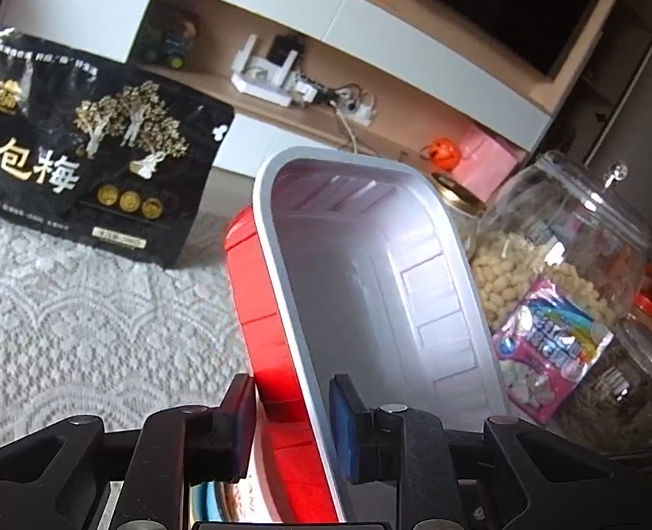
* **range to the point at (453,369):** 0.2 m
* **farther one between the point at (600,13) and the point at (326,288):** The point at (600,13)
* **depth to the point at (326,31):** 1.6 m
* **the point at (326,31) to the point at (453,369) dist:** 1.6 m
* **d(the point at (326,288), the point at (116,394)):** 0.2 m
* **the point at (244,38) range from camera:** 1.8 m
